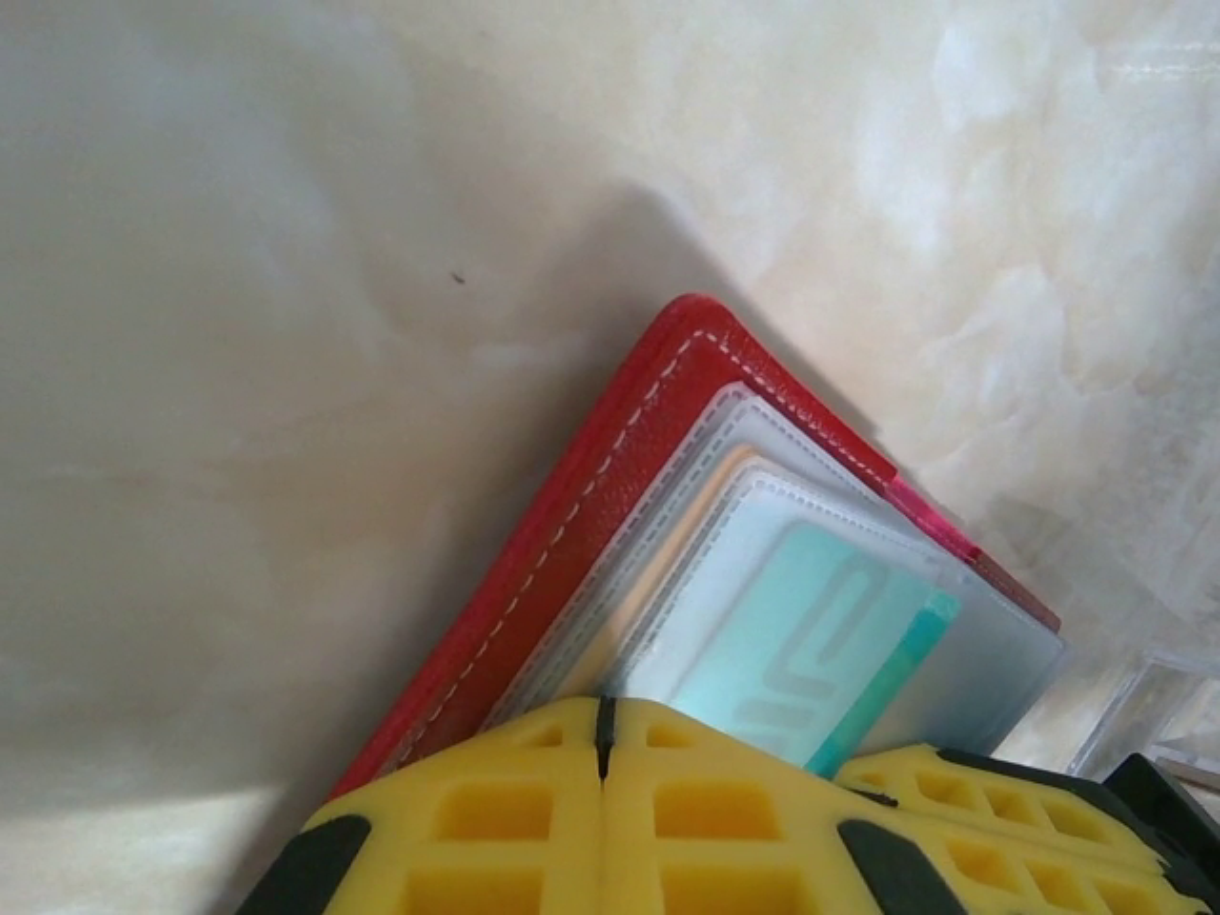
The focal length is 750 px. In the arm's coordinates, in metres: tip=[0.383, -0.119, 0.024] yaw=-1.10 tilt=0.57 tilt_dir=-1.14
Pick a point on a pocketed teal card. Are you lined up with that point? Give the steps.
Pocketed teal card: at (828, 630)
Going straight down, the gripper lands at: (559, 683)
Gap right in the image ≈ 0.038 m
Gap up in the image ≈ 0.001 m
Image right, in the arm's axes = (cos(yaw), sin(yaw)) = (cos(-1.10), sin(-1.10)) = (0.454, -0.891)
Image up, in the arm's axes = (-sin(yaw), cos(yaw)) = (0.891, 0.454)
Move = gap right × image right + gap up × image up = 0.038 × (0.454, -0.891) + 0.001 × (0.891, 0.454) = (0.018, -0.033) m
Goal = tip + move = (0.383, -0.119) + (0.018, -0.033) = (0.401, -0.152) m
Distance to move = √(0.018² + (-0.033)²) = 0.038 m
Lined up (within 0.02 m)? 0.038 ≥ 0.02, so no
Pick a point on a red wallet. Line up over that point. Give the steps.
Red wallet: at (696, 347)
Going straight down, the gripper lands at: (559, 683)
Gap right in the image ≈ 0.012 m
Gap up in the image ≈ 0.048 m
Image right, in the arm's axes = (cos(yaw), sin(yaw)) = (cos(-1.10), sin(-1.10)) = (0.454, -0.891)
Image up, in the arm's axes = (-sin(yaw), cos(yaw)) = (0.891, 0.454)
Move = gap right × image right + gap up × image up = 0.012 × (0.454, -0.891) + 0.048 × (0.891, 0.454) = (0.048, 0.011) m
Goal = tip + move = (0.383, -0.119) + (0.048, 0.011) = (0.431, -0.108) m
Distance to move = √(0.048² + 0.011²) = 0.049 m
Lined up to begin with (within 0.02 m)? 0.049 ≥ 0.02, so no
